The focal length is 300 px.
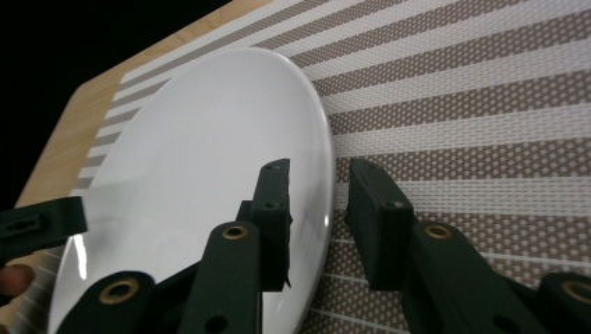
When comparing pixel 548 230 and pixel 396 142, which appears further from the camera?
pixel 396 142

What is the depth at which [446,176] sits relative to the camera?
0.335 ft

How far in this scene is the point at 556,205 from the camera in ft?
0.271

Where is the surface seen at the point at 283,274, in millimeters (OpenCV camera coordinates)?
(-3, 25, 69)

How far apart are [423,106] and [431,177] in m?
0.030

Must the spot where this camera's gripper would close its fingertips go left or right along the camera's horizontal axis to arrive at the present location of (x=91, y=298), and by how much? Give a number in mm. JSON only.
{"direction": "left", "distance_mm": 44}

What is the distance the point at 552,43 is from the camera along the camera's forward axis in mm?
99

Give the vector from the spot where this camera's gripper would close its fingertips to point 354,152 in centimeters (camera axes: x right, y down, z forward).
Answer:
(1.6, -1.3, 1.5)

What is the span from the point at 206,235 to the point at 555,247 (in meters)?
0.135

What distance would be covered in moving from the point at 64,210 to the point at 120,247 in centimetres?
3.9

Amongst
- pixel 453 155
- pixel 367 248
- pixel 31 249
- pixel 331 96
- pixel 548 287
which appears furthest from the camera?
pixel 31 249

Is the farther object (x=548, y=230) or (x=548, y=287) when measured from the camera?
(x=548, y=230)

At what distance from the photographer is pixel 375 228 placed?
73 millimetres

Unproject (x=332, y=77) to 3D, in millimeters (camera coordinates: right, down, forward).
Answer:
(19, -45, 152)

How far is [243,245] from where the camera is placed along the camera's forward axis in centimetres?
6.0

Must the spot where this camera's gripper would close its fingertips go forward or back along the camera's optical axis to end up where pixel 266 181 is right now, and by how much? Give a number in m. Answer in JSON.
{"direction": "back", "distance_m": 0.032}

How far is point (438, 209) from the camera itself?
0.100 m

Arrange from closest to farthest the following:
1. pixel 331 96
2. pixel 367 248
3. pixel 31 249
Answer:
pixel 367 248 < pixel 331 96 < pixel 31 249

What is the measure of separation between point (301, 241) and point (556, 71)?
0.097 m

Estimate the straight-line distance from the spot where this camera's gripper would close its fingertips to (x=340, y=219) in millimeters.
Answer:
15

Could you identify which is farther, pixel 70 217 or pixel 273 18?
pixel 273 18

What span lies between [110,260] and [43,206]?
5.0 centimetres

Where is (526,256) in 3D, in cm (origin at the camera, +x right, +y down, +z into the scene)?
(6.3, 2.5, 8.2)

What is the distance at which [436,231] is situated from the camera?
0.230 feet

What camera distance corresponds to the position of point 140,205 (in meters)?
0.203

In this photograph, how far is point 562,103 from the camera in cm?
9.1
